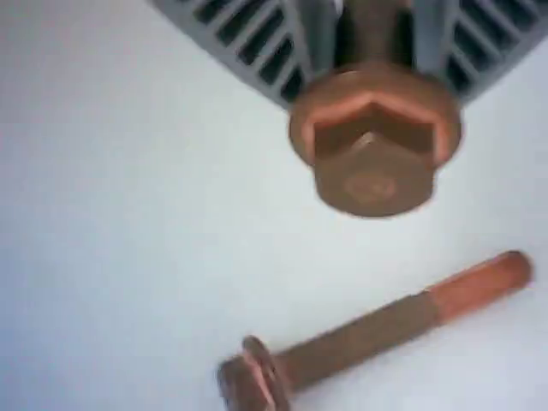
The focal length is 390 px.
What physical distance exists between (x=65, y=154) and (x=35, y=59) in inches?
1.89

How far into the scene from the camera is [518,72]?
0.18 metres

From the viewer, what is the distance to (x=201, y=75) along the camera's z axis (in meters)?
0.19

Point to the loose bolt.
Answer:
[377, 332]

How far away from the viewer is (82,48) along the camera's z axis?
18.5 centimetres

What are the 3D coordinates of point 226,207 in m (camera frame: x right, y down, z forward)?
(-0.021, 0.004, 0.215)

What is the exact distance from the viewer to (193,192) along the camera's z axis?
0.696 ft

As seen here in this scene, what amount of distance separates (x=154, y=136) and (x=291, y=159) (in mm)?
72

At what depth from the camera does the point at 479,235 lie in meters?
0.21

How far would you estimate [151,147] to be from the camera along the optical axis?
0.667ft

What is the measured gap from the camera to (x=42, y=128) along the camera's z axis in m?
0.20

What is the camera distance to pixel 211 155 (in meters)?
0.20

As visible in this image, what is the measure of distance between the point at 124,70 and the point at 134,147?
0.04 metres

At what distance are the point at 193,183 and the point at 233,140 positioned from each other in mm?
33

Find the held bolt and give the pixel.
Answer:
(374, 145)

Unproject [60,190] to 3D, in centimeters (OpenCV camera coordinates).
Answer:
(-11.3, -0.6, 21.7)
